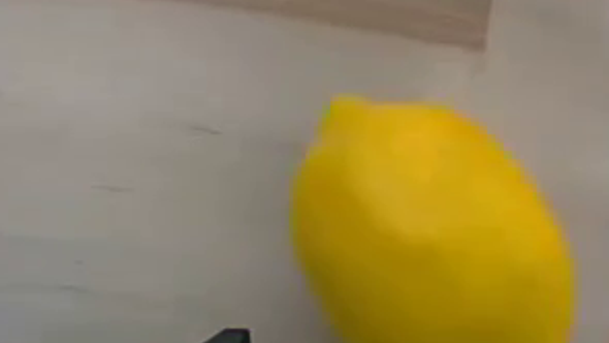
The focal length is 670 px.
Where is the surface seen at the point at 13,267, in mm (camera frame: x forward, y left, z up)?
(171, 71, -24)

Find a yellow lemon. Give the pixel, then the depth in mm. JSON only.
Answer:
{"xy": [430, 251], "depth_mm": 118}

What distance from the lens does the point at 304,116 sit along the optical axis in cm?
17.3

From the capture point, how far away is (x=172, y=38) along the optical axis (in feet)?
0.591

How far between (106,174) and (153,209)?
15mm

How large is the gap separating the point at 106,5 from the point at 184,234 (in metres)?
0.063

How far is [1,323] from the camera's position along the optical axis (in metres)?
0.168

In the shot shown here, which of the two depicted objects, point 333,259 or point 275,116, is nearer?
point 333,259

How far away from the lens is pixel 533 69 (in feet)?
0.557

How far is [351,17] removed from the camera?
0.580 feet

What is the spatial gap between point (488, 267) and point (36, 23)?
13.3 centimetres

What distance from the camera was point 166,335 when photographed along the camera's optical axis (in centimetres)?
16.4

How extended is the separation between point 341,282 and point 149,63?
0.277 ft

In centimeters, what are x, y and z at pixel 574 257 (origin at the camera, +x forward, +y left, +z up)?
(15.9, -6.7, -2.1)

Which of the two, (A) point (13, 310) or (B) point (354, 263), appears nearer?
(B) point (354, 263)

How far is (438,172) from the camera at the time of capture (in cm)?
12.4

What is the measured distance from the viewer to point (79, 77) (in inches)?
7.08
